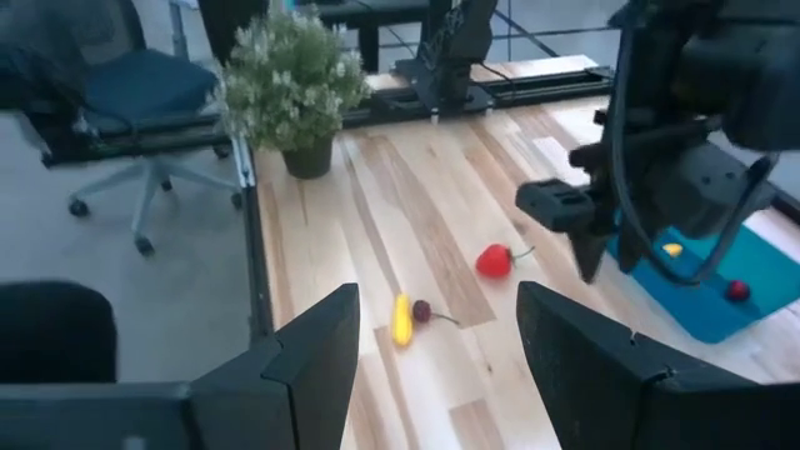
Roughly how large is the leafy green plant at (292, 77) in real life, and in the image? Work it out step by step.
Real size ≈ 16.7 cm
Endpoints: (223, 120), (342, 47)
Size in the image = √((342 - 223)² + (120 - 47)²) = 140 px
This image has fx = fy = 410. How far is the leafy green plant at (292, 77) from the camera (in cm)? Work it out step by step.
Distance = focal length · real size / size in the image = 410 · 16.7 / 140 = 48.9 cm
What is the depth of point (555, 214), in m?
0.279
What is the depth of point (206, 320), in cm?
138.9
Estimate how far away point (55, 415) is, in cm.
3.5
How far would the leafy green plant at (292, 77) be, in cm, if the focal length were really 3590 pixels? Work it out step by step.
Distance = focal length · real size / size in the image = 3590 · 16.7 / 140 = 428.2 cm
